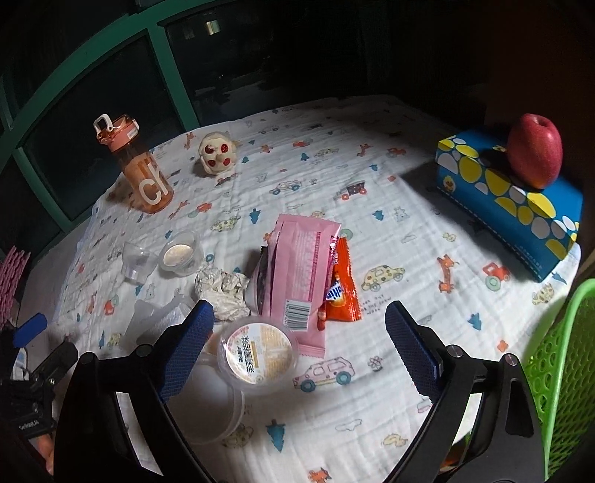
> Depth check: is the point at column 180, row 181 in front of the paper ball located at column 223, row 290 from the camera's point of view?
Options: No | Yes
No
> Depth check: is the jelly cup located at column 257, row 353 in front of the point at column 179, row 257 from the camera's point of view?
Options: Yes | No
Yes
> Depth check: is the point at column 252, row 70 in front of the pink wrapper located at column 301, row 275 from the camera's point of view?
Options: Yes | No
No
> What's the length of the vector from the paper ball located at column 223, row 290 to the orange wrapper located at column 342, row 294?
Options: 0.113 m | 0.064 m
0.113 m
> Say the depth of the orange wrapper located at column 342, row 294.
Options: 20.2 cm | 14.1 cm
20.2 cm
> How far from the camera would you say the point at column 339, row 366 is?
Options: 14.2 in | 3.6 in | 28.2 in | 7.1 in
7.1 in
